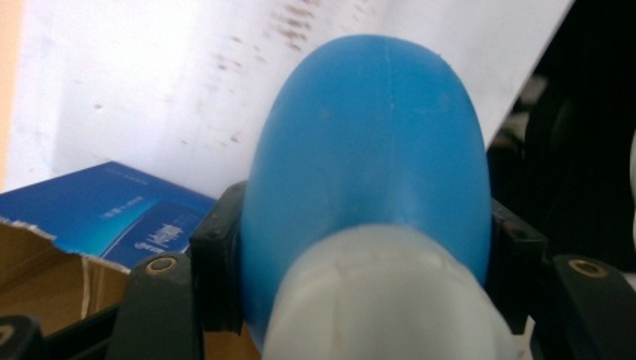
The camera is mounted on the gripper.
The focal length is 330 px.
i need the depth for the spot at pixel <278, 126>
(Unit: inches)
roughly 3.1 inches

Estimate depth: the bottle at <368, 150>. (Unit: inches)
roughly 2.8 inches

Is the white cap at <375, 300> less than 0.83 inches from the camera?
no

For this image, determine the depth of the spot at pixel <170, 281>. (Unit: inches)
roughly 2.6 inches

